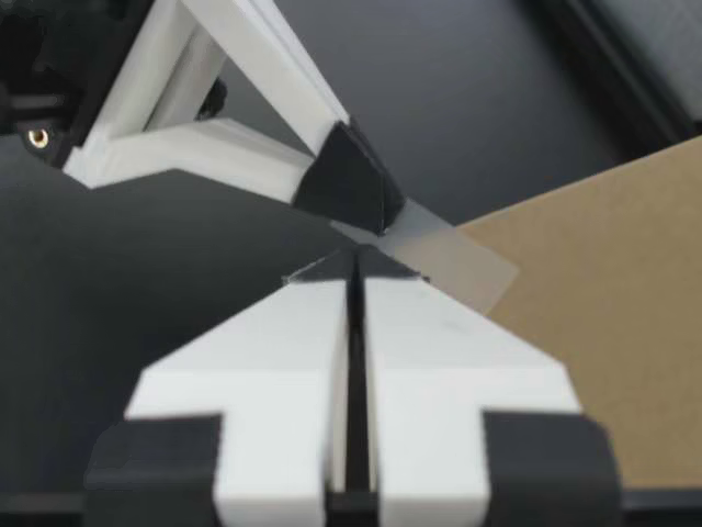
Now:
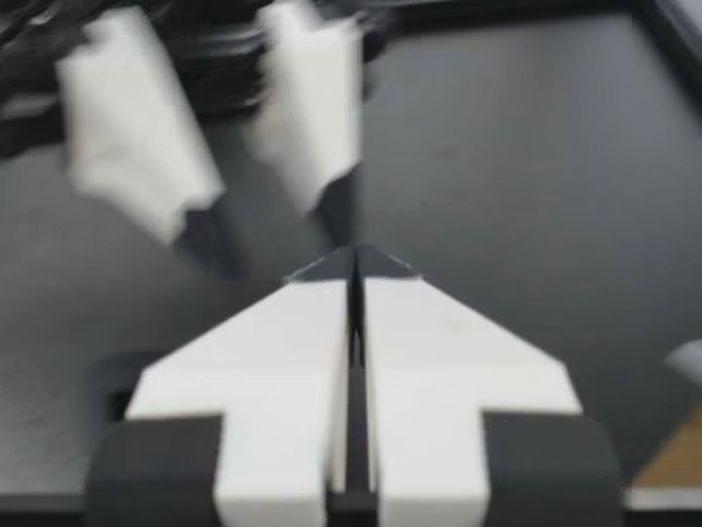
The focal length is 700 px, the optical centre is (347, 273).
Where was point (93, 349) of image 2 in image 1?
out of view
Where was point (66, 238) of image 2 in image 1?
out of view
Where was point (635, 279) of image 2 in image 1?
[387, 129]
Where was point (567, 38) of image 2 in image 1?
out of view
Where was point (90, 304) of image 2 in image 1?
out of view
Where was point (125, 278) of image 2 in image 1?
out of view
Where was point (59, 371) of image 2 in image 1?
out of view
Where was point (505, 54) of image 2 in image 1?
out of view
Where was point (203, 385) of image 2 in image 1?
on the gripper
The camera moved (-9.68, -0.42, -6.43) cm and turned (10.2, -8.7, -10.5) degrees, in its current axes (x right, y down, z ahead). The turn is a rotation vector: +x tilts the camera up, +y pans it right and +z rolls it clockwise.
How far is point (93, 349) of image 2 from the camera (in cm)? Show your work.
Same point in image 1: out of view, so can't triangulate
Depth ~ 41.5 cm
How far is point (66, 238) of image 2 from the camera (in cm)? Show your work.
Same point in image 1: out of view, so can't triangulate
Depth ~ 46.3 cm
